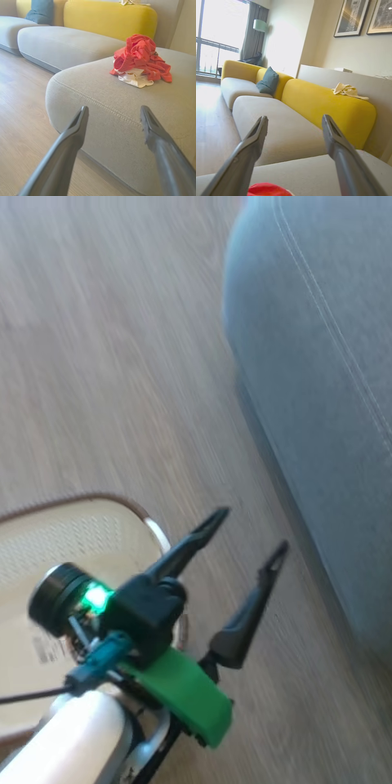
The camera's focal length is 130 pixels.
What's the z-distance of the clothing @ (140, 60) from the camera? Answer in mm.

approximately 404 millimeters

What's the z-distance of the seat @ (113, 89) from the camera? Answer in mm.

approximately 422 millimeters

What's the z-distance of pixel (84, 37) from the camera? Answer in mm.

approximately 1079 millimeters

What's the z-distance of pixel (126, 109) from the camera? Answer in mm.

approximately 361 millimeters

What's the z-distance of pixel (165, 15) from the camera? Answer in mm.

approximately 1148 millimeters

